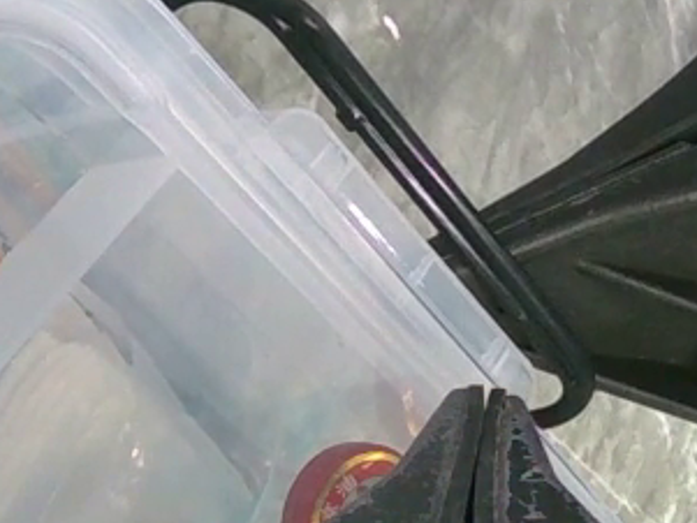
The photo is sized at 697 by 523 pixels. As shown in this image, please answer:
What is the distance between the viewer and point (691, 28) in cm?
40.0

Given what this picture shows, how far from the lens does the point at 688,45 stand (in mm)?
398

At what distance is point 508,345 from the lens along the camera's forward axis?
173mm

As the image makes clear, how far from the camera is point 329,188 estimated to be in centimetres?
14.9

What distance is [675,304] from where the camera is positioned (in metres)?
0.187

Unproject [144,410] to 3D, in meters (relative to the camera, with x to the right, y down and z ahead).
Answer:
(-0.043, 0.032, 0.225)

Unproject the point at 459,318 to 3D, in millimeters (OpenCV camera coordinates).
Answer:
(19, 10, 167)

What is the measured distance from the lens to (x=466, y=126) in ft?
1.077

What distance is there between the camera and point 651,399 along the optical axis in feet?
0.641

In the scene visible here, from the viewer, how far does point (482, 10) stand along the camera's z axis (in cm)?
33.3

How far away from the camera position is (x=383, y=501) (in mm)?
100

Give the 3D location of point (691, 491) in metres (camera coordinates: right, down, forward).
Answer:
(0.143, 0.097, 0.398)
